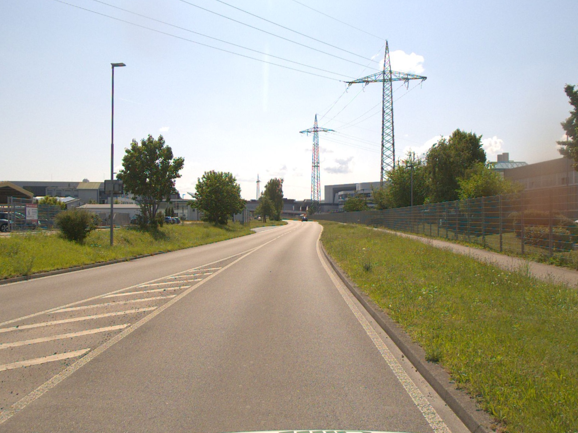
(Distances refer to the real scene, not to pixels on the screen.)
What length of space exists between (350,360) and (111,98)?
23.3m

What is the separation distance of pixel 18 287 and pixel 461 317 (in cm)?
1015

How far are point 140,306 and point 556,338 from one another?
6630mm

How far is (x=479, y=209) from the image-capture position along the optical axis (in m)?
24.9

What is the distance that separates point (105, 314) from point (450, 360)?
5793 mm

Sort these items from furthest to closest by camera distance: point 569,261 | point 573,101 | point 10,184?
1. point 10,184
2. point 573,101
3. point 569,261

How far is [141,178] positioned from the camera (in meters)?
41.1

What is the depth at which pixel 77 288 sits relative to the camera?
13.3 meters

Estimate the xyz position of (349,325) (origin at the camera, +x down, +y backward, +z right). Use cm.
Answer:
(148, -838, 87)

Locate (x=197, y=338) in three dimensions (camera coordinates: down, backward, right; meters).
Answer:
(1.49, -7.53, -1.17)

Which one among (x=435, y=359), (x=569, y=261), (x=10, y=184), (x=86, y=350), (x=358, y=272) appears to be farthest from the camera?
(x=10, y=184)

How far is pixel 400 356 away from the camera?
660cm

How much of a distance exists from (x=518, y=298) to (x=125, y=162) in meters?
36.0

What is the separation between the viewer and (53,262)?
17338 millimetres

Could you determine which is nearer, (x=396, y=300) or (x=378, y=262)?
(x=396, y=300)

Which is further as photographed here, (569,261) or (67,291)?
(569,261)

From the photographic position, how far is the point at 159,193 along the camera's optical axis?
4209cm

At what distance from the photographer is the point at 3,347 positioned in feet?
23.3

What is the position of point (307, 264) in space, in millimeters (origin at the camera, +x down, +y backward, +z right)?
(1491, -18971, 605)

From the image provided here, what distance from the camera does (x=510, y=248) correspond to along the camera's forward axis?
2077cm

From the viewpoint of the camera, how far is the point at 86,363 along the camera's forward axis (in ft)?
20.3

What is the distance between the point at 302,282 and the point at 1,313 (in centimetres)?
657

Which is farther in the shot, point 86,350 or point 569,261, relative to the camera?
point 569,261
